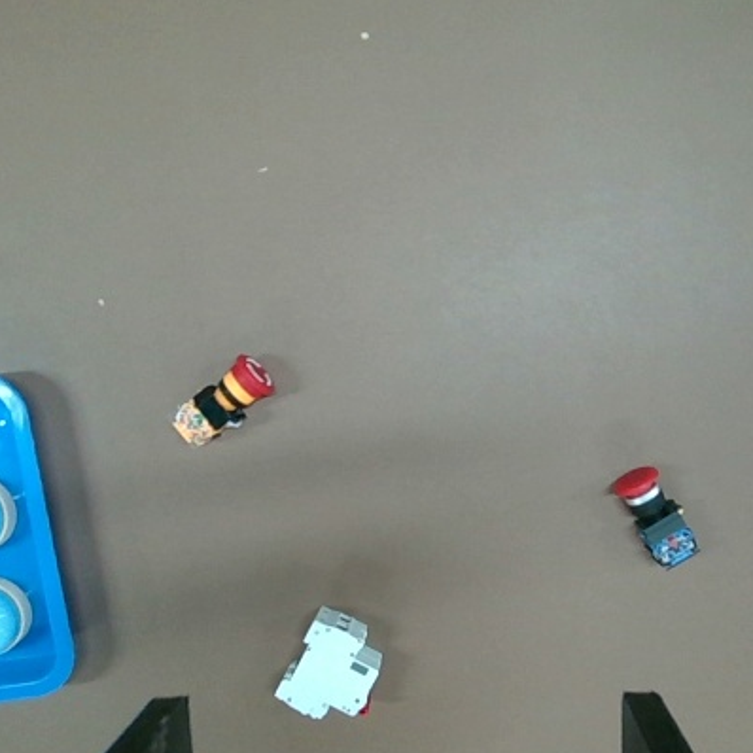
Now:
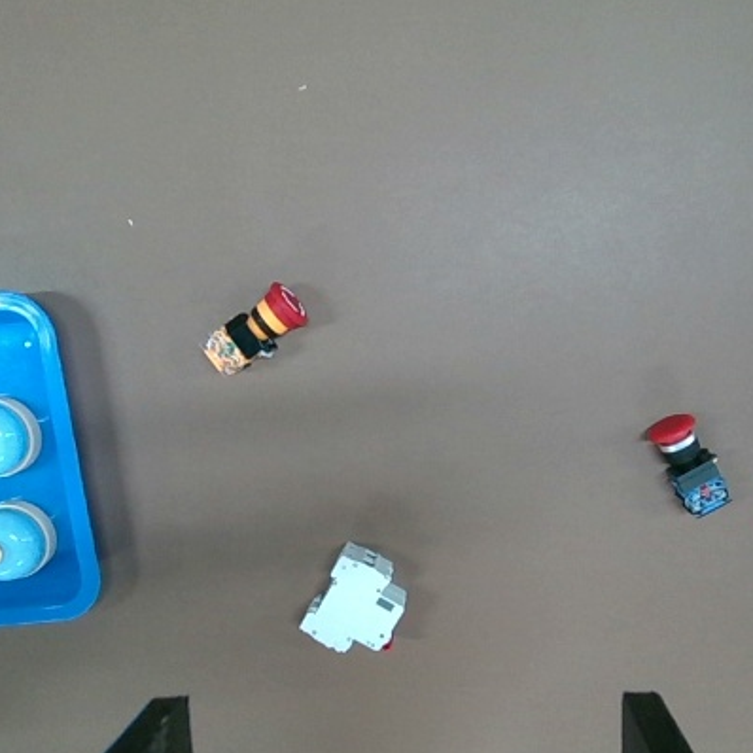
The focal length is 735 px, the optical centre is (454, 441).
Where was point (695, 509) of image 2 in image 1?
[664, 561]
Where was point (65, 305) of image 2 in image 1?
[38, 384]
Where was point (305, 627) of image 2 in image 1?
[280, 694]
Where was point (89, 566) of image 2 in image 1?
[64, 641]
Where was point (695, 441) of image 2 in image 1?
[659, 493]
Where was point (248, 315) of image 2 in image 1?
[216, 387]
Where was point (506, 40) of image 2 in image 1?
[455, 119]
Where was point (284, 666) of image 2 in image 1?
[262, 736]
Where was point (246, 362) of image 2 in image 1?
[215, 433]
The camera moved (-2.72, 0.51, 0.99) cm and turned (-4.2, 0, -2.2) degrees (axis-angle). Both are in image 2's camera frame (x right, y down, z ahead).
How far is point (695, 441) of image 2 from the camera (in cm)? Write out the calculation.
In image 1: (659, 493)
Lens distortion: small
Corrected for the turn = (659, 493) rotated by (4.2, 0, 2.2) degrees = (657, 447)
Parallax in x = 657 − 695 = -38 px
Pixels from centre = 657 − 454 = 203 px
Depth = (focal length × move right − pixels from centre × move ahead) / parallax = (735 × (-2.72) − 203 × 0.99) / (-38) = (-1999.2 − 200.97) / (-38) = -2200.17 / (-38) = 57.9 cm
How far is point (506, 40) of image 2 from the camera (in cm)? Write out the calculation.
In image 1: (455, 119)
Lens distortion: small
Corrected for the turn = (455, 119) rotated by (4.2, 0, 2.2) degrees = (469, 53)
Parallax in x = 469 − 506 = -37 px
Pixels from centre = 469 − 454 = 15 px
Depth = (focal length × move right − pixels from centre × move ahead) / parallax = (735 × (-2.72) − 15 × 0.99) / (-37) = (-1999.2 − 14.85) / (-37) = -2014.05 / (-37) = 54.4 cm
